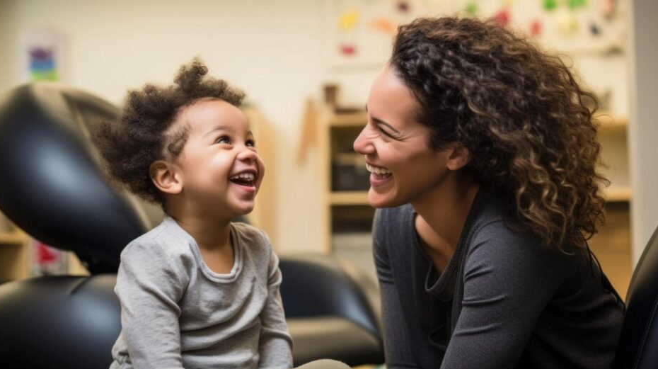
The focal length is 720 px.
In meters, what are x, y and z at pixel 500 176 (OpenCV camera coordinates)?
(0.26, -0.01, 1.09)

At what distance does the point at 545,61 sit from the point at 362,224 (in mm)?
3001

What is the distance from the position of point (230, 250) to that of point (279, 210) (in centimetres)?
325

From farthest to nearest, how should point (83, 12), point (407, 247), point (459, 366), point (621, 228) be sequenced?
point (83, 12) > point (621, 228) > point (407, 247) > point (459, 366)

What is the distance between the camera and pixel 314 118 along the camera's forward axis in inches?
172

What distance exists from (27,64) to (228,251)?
160 inches

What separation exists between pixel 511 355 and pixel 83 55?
426 cm

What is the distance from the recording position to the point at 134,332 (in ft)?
3.45

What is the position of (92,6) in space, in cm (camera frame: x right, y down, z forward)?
(-154, -116, 471)

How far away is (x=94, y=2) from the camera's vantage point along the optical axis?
4.71 m

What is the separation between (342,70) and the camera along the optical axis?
4.41 m

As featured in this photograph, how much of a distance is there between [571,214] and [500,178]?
115 millimetres

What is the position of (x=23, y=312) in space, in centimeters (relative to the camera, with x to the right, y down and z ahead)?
(-61, 26, 145)

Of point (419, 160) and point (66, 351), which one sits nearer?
point (419, 160)

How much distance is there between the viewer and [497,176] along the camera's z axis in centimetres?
111

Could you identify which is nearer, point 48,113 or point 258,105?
point 48,113

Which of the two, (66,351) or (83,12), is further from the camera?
(83,12)

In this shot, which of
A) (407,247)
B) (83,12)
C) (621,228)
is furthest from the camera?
(83,12)

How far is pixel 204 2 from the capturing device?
4583 millimetres

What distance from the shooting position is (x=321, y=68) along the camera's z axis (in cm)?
445

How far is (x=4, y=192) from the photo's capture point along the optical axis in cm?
155

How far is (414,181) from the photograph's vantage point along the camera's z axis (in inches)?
45.6

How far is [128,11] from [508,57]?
13.1 ft
